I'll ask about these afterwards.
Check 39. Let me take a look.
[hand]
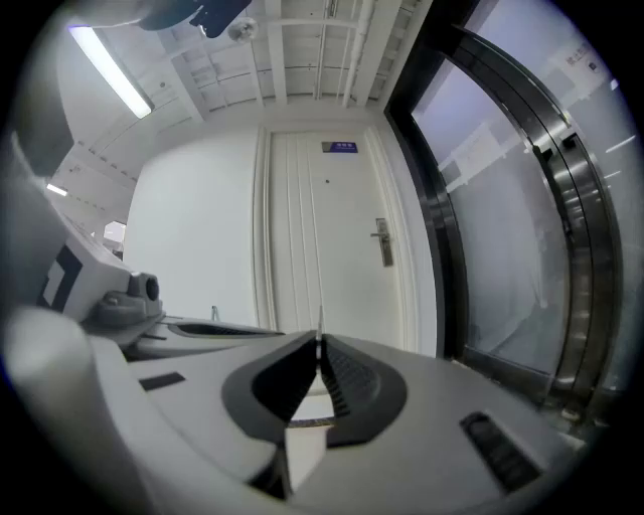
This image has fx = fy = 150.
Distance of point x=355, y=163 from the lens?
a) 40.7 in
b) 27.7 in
a

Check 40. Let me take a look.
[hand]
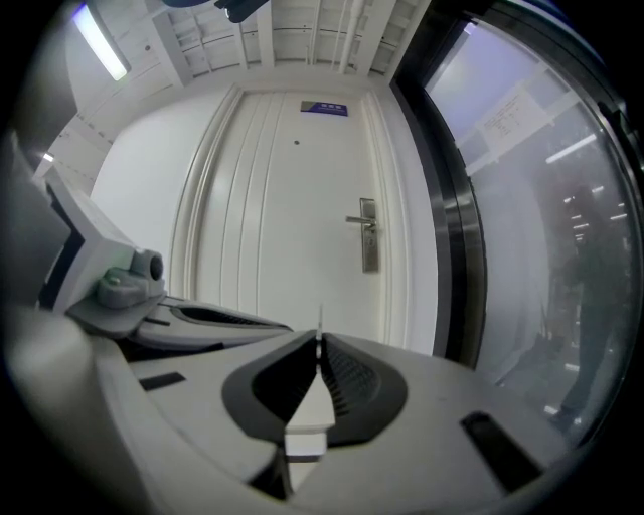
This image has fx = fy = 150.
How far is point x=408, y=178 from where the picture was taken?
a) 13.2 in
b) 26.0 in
b

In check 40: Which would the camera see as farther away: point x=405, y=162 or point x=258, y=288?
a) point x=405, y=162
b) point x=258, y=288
a

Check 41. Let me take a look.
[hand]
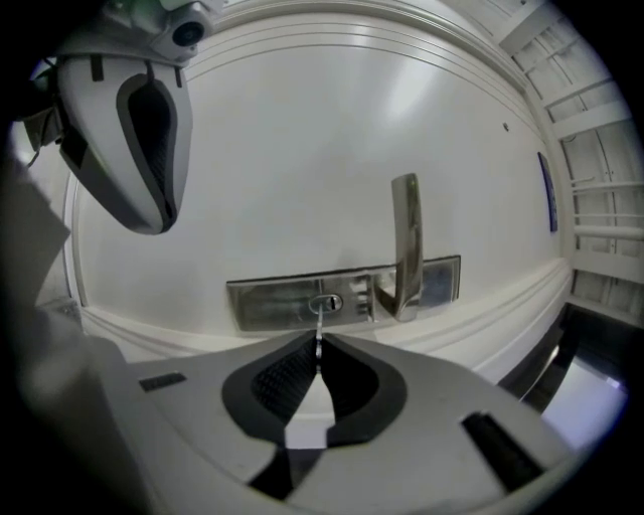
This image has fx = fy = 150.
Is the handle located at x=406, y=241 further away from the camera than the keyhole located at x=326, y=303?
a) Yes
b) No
b

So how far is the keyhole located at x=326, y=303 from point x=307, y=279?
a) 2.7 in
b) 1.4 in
b

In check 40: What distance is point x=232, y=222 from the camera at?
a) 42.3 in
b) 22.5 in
b

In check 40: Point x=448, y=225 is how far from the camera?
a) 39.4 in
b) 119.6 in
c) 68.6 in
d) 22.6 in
d

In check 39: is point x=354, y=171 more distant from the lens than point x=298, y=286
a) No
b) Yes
b

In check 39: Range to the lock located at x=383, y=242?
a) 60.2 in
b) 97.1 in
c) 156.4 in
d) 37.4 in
d

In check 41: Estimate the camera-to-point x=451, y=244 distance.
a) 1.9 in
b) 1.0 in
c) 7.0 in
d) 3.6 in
c

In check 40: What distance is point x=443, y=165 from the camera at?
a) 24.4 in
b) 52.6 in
a

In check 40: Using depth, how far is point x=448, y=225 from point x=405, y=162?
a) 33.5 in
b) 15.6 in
b

